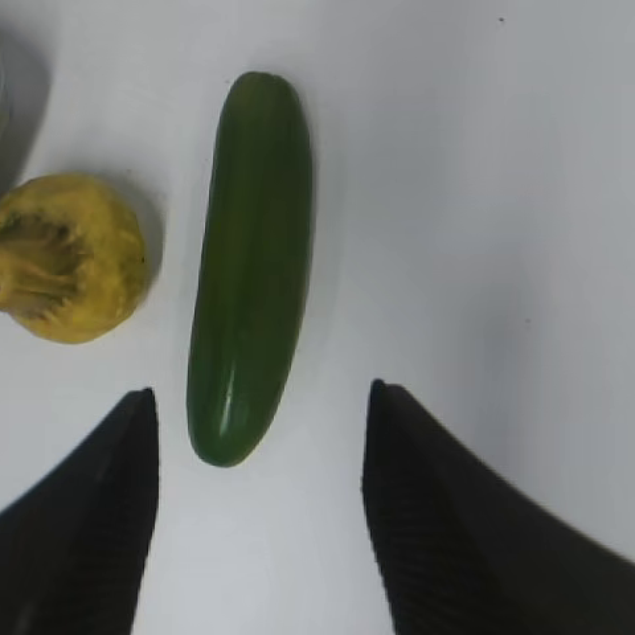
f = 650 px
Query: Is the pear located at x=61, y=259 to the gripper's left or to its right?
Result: left
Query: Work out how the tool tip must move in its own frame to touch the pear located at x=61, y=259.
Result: left 77 mm, then down 22 mm, then forward 144 mm
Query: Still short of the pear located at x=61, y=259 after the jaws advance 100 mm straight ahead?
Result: yep
